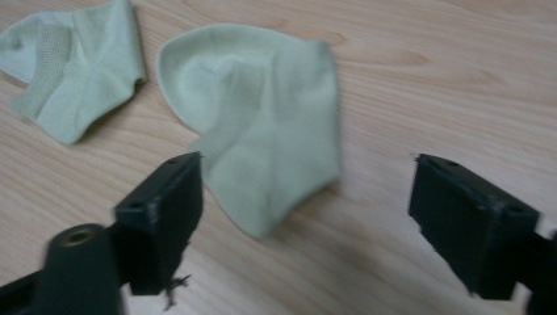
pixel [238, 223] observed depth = 0.140 metres
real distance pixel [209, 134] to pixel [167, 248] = 0.101 metres
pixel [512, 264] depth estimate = 0.066 metres
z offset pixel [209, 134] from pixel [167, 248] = 0.093 metres
